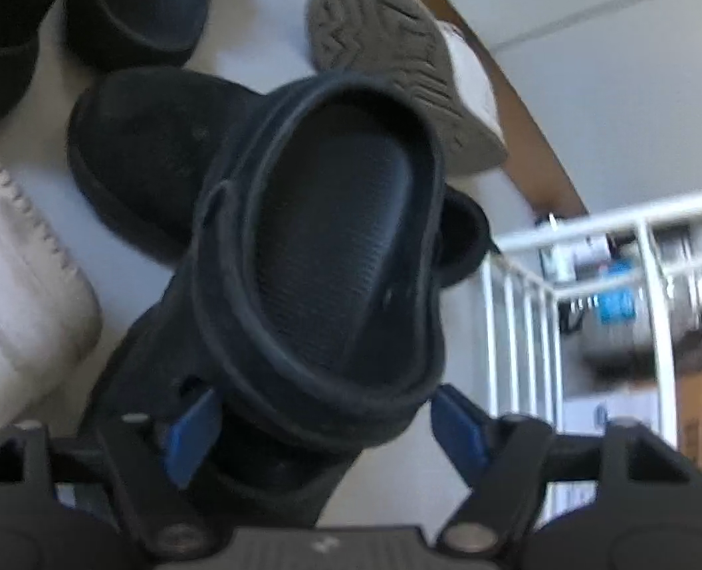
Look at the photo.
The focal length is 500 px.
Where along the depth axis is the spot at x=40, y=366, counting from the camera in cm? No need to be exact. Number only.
13

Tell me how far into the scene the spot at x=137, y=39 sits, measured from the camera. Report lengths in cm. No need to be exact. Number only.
22

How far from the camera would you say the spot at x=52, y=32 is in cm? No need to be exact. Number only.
21

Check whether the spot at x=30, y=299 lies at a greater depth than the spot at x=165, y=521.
Yes.

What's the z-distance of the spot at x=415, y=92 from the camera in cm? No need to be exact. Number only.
42

